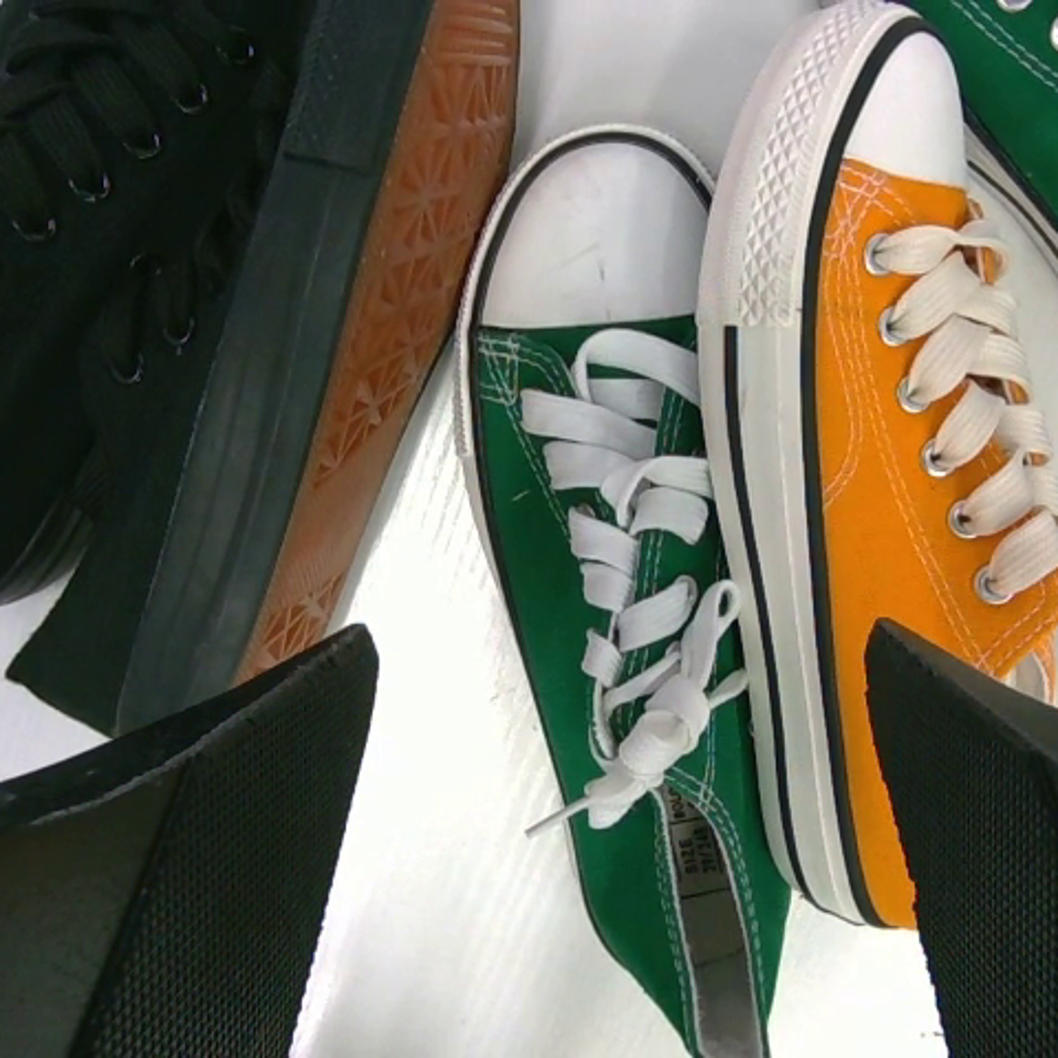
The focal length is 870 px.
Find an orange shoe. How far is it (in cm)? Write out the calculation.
Position in the image: (882, 479)
Edges: (714, 488), (1045, 437)
Size in the image = sqrt((1045 - 714)**2 + (488 - 437)**2) = 335 px
Physical size ~ 7.9 cm
Distance = focal length * physical size / size in the image = 870 * 7.9 / 335 = 20.5 cm
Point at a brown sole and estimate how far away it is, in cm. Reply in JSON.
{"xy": [446, 170], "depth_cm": 20.0}
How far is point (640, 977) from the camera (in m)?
0.243
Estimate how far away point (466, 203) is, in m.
0.219
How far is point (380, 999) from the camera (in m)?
0.293
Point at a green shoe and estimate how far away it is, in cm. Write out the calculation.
Position in the image: (578, 373)
Edges: (565, 138), (662, 1010)
Size in the image = sqrt((662 - 565)**2 + (1010 - 138)**2) = 877 px
Physical size ~ 23.7 cm
Distance = focal length * physical size / size in the image = 870 * 23.7 / 877 = 23.5 cm
